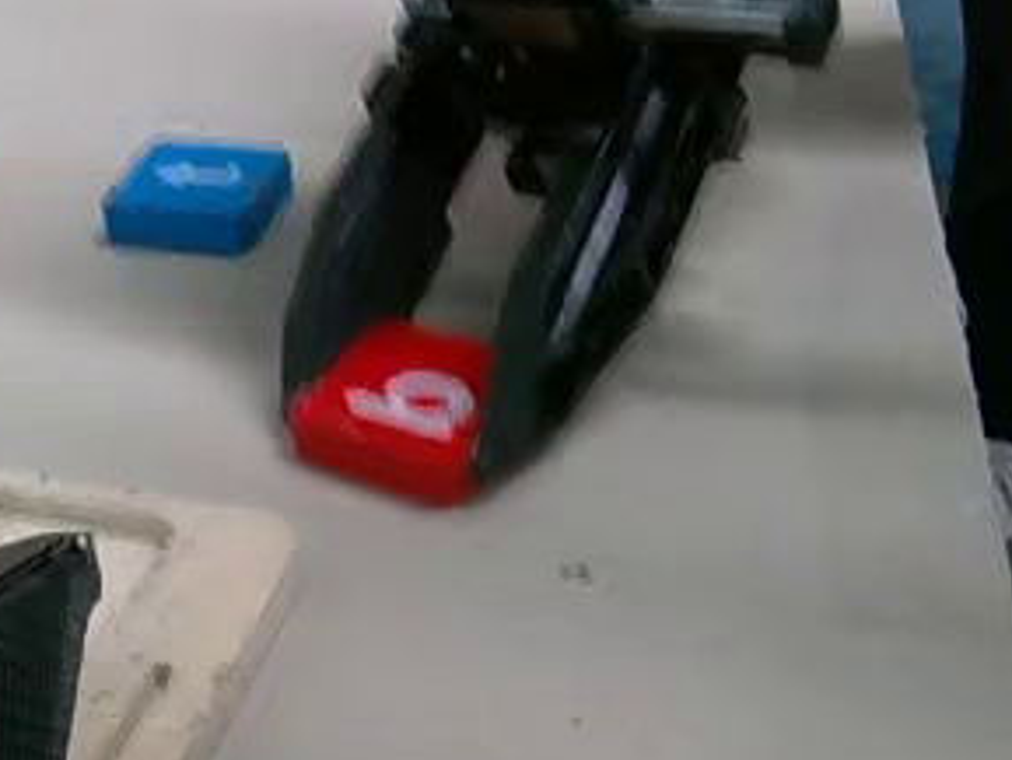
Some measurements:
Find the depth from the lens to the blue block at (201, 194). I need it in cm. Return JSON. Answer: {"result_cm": 27.8}
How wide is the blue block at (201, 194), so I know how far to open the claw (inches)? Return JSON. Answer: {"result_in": 1.4}
